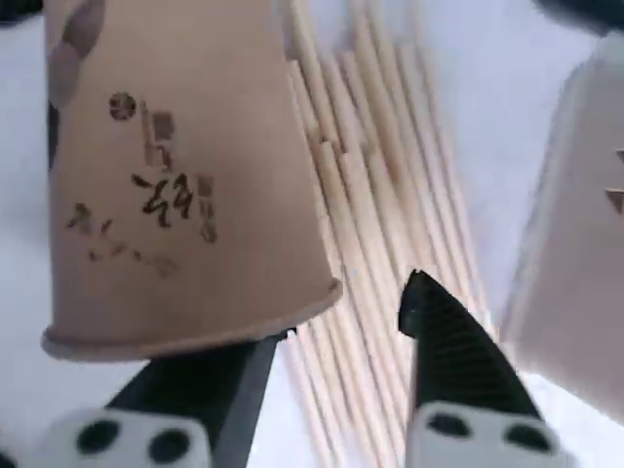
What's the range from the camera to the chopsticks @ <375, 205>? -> 173 mm
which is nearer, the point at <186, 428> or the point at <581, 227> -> the point at <186, 428>
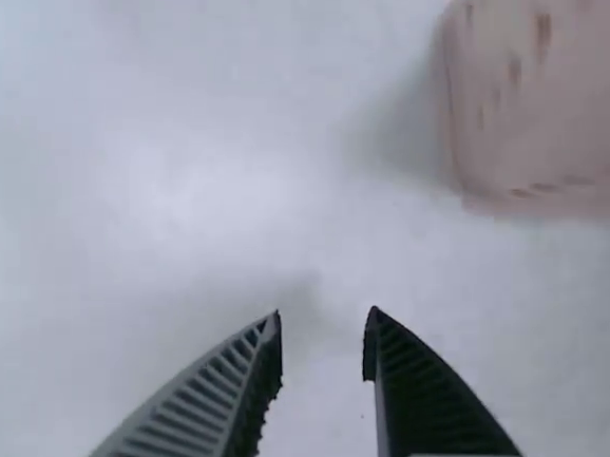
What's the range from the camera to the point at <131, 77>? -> 168 mm
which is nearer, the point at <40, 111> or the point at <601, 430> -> the point at <601, 430>
